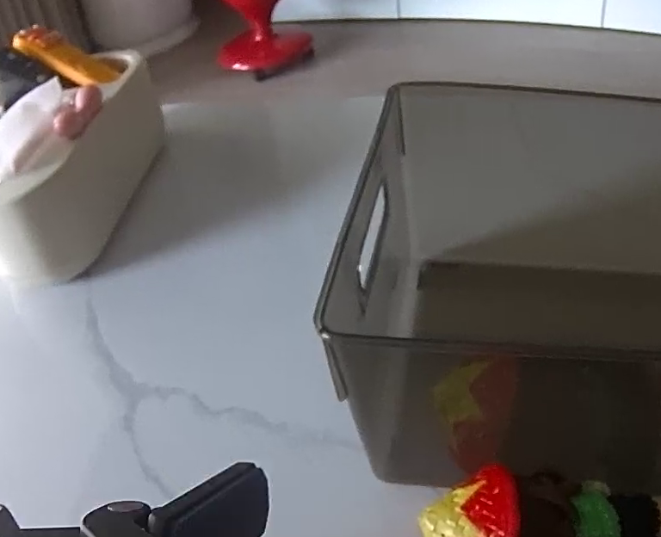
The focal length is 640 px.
<question>The smoky plastic bin at (630, 295) — depth (centimeters)? Leave out the unit.</question>
<answer>51</answer>
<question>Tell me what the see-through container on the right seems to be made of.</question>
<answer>Tinted plastic</answer>
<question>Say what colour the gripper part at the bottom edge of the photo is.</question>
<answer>Black</answer>
<question>between point (308, 47) and point (11, 472) which is further from camera</question>
<answer>point (308, 47)</answer>
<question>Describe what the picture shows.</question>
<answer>A see-through grey bin stands on a white, grey-veined surface, with a cream container of assorted items at the left, a red object at the back, colourful textured items at the bottom right and part of a black gripper at the bottom.</answer>
<question>Estimate how far from the lens the marble worktop at (139, 364) is. [centimeters] Leave out the unit.</question>
<answer>53</answer>
